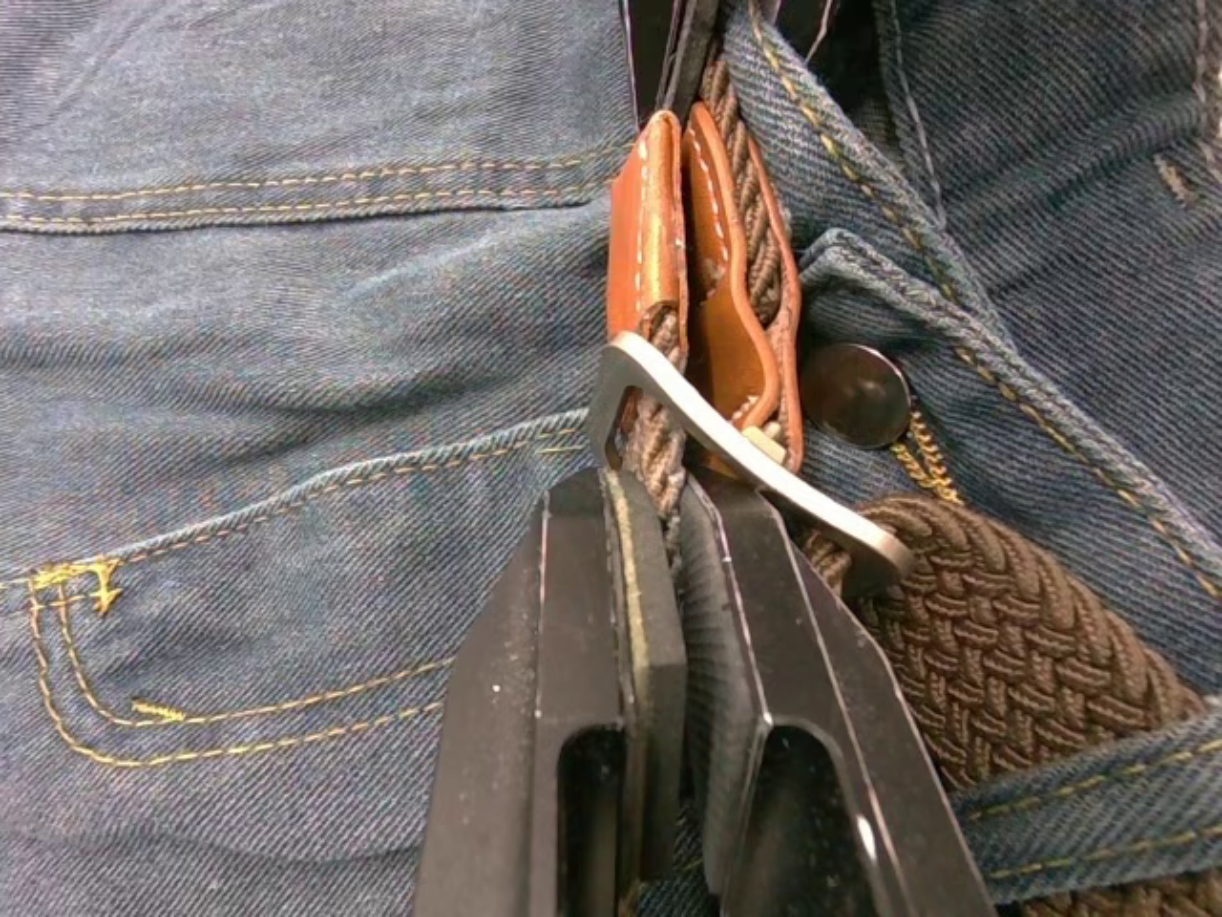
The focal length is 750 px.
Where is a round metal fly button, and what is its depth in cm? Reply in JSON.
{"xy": [854, 392], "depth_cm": 9.6}
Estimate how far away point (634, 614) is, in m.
0.07
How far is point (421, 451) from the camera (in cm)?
12.7
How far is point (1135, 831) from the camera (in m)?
0.07
